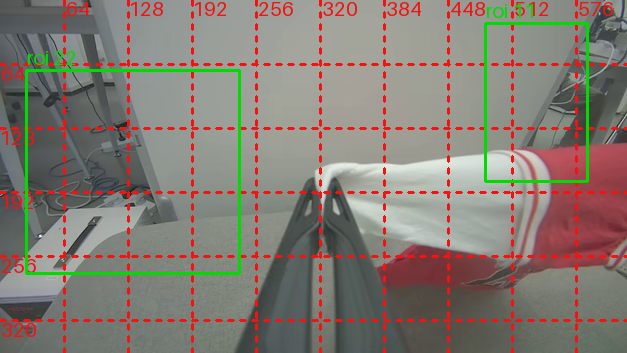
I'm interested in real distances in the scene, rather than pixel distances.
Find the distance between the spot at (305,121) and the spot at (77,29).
65.1 cm
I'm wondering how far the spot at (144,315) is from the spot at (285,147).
48.2 cm
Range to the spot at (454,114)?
68.7 cm
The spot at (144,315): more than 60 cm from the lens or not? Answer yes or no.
no
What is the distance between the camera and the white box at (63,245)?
65.6 cm
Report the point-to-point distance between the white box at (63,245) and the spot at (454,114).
119.7 cm
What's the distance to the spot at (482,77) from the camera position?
63.2 cm
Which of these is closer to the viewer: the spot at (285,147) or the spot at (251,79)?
the spot at (251,79)
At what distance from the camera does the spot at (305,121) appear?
65.7 cm
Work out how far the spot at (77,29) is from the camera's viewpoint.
59.3 cm
